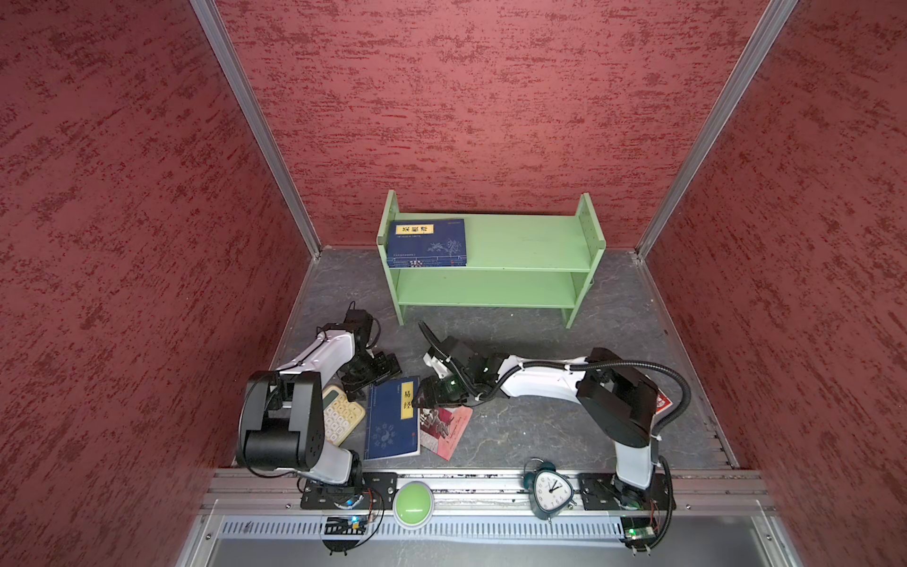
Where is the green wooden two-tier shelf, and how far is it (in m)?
(549, 259), 0.813 m
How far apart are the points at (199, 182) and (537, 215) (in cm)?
90.1
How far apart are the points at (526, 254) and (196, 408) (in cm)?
79.9
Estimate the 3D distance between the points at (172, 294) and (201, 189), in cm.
23.2
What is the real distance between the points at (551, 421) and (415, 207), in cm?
75.4
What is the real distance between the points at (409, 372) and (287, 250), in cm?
56.4
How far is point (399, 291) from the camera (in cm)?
96.1
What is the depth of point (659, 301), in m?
1.164
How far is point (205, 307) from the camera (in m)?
0.739
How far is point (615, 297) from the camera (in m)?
1.108
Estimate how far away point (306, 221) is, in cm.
115.8
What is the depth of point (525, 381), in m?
0.592
